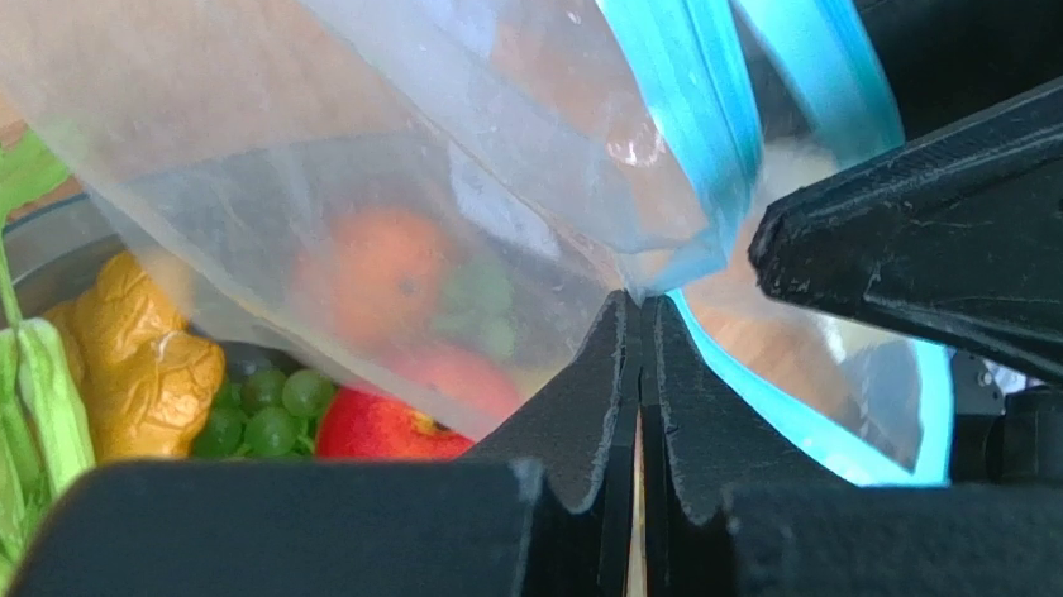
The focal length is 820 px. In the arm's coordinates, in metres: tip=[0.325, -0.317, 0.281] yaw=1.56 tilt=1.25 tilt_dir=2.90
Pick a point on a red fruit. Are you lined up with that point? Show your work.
Red fruit: pixel (372, 429)
Spot straight below the gripper: (641, 316)
Error right in the image ≈ 0.000 m
Error up in the image ≈ -0.015 m
Image right, in the arm's axes = (cos(yaw), sin(yaw)) = (cos(1.56), sin(1.56)) = (0.011, 1.000)
Image up, in the arm's axes = (-sin(yaw), cos(yaw)) = (-1.000, 0.011)
Move = error right × image right + error up × image up = 0.000 × (0.011, 1.000) + (-0.015) × (-1.000, 0.011) = (0.015, 0.000) m
New position = tip + move = (0.325, -0.317) + (0.015, 0.000) = (0.340, -0.317) m
Distance to move = √(0.015² + 0.000²) = 0.015 m
Lined up (within 0.02 m)? 0.015 < 0.02, so yes
